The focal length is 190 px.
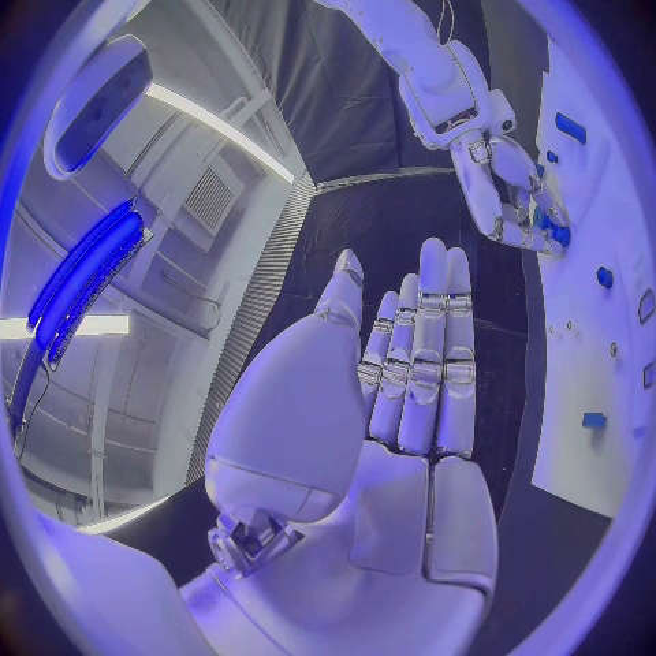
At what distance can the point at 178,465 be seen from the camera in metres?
1.244

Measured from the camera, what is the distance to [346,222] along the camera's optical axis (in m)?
1.132

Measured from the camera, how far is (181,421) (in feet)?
4.602

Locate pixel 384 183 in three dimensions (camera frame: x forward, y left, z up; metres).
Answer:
(1.076, -0.360, 0.776)

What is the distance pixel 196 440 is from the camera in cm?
121.3

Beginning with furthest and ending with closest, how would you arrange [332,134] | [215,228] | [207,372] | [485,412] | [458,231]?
[215,228] > [207,372] > [332,134] > [458,231] > [485,412]

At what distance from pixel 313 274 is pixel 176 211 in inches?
61.74

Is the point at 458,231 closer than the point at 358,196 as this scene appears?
Yes

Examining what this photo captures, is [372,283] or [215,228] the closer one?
[372,283]

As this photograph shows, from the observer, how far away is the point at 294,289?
117.8 centimetres

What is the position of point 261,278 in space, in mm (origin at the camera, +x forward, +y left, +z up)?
(1434, 564, 329)

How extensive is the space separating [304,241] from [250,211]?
127.8cm

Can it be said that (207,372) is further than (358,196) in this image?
Yes

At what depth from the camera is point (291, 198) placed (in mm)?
1649

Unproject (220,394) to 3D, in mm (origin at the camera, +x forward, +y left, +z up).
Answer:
(1233, 835, -399)

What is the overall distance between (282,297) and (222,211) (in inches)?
60.63

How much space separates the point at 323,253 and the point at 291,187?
3.545ft

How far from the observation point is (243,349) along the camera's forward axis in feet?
4.123

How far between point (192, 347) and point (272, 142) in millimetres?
2395

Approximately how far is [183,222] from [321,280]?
177.9cm

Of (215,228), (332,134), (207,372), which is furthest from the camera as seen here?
(215,228)

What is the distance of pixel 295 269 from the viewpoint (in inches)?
48.63

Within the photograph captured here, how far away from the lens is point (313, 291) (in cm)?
108.2
